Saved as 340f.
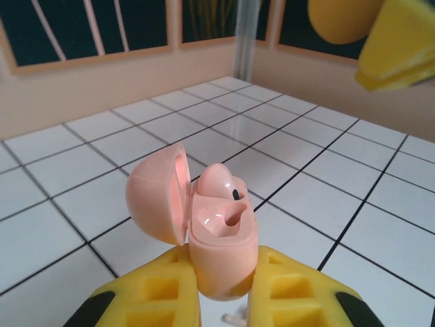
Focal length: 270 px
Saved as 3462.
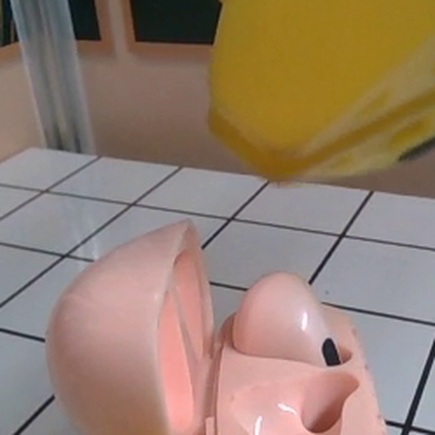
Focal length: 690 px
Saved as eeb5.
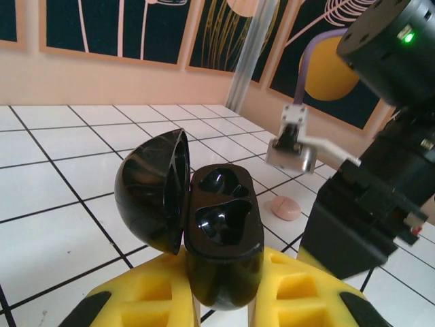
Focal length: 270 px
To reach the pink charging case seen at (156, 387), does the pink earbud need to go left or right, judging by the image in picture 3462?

left

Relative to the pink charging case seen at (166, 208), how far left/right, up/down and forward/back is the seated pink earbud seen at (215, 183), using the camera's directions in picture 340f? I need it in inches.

right: 0.5in, up: 0.2in, forward: 1.0in

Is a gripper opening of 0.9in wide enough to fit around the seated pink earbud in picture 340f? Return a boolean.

true

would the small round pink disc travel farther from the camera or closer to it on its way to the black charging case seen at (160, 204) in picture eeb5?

closer

